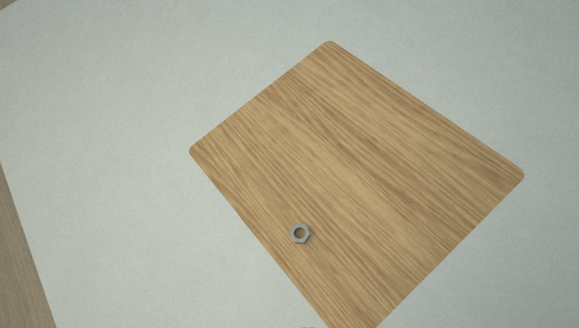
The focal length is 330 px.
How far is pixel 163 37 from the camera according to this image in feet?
1.838

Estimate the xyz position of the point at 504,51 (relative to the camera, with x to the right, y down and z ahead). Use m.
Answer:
(0.275, -0.143, 0.424)

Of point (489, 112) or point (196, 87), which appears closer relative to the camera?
point (489, 112)

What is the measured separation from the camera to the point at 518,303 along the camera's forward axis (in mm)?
301

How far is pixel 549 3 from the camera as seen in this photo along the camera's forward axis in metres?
0.446

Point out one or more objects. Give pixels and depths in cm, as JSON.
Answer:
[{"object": "nut", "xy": [298, 228], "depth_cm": 36.2}]

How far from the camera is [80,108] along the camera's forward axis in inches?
20.43

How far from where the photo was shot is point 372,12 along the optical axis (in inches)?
19.59

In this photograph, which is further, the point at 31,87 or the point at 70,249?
the point at 31,87

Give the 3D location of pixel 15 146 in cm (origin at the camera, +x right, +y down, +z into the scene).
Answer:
(-41.9, -2.7, 50.8)

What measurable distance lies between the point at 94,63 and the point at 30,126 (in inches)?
5.51

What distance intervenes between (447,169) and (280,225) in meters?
0.196

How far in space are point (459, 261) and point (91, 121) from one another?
0.522 metres

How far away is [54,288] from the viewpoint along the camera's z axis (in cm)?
39.1

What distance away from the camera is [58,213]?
43.8 cm

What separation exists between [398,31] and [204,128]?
0.306 meters

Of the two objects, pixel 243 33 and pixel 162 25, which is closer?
pixel 243 33

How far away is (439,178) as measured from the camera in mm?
366
